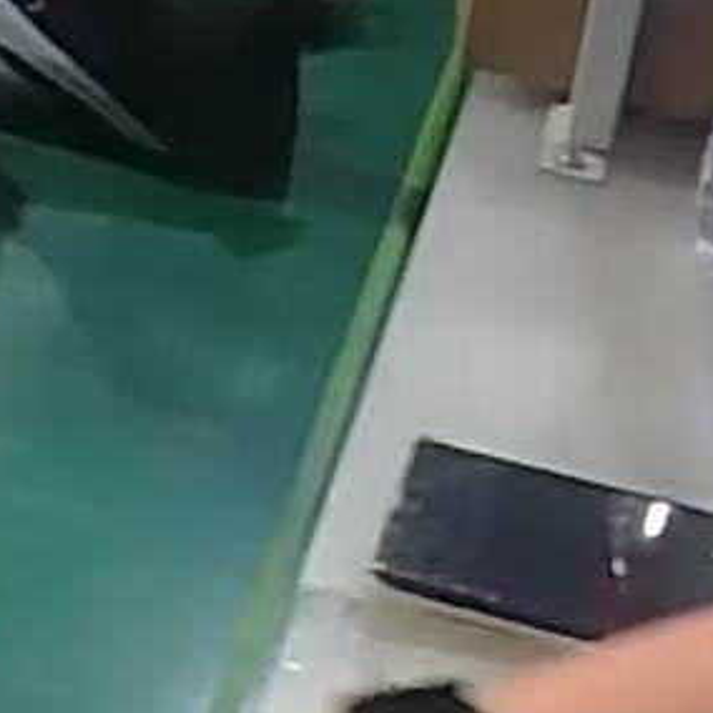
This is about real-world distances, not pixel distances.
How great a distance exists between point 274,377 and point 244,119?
349 mm

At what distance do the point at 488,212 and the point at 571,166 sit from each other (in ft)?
0.199

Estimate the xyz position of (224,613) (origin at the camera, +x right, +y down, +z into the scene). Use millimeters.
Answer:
(-47, 91, 613)

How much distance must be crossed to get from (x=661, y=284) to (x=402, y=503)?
0.662 ft

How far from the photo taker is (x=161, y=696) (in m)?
0.585

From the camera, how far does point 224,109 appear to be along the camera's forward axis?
3.342 ft

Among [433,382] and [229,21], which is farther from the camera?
[229,21]

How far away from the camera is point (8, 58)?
2.724ft

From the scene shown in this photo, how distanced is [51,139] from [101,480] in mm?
246

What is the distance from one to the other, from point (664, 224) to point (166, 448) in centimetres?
23.7

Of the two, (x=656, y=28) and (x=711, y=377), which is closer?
(x=711, y=377)

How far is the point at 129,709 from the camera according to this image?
58.1cm

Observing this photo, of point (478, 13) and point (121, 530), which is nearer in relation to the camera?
point (121, 530)

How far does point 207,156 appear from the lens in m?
1.058

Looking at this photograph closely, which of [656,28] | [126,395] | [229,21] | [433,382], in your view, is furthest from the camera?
[229,21]

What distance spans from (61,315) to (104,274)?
0.043 m

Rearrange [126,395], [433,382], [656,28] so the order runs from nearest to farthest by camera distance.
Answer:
1. [433,382]
2. [126,395]
3. [656,28]

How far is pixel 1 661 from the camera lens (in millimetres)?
573

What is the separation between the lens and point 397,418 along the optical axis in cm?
59.0

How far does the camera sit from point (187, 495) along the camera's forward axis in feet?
2.153

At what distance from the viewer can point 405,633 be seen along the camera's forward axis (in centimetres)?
52.9

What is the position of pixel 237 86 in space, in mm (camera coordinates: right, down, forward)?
(-70, -158, 1002)

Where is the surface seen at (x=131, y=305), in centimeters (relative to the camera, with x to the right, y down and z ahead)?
(-9.7, -2.2, 74.0)
